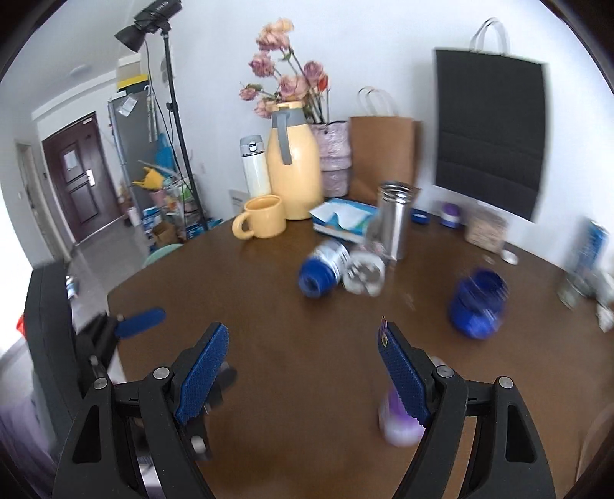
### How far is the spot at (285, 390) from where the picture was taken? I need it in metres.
About 0.263 metres.

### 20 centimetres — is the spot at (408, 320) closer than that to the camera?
No

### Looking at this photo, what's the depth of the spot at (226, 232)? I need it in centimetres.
It's 60.8 centimetres away.

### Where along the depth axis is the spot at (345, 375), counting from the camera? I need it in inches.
I'd say 10.7 inches.

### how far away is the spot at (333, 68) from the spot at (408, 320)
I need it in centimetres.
Just about 70.7 centimetres.

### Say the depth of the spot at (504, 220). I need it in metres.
0.382 metres, roughly.

